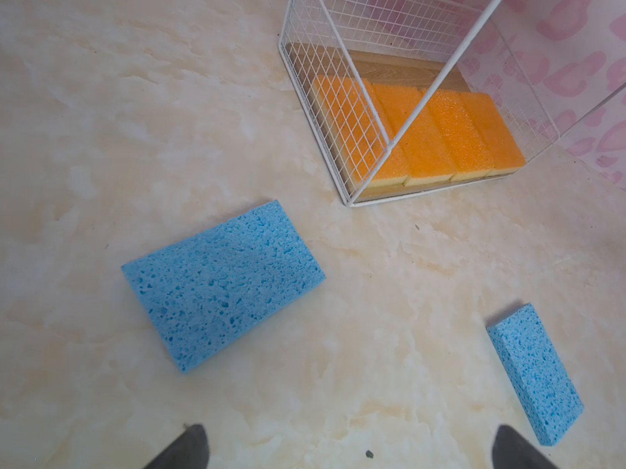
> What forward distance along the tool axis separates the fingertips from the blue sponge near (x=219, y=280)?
Approximately 0.128 m.
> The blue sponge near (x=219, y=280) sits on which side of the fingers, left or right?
Left.
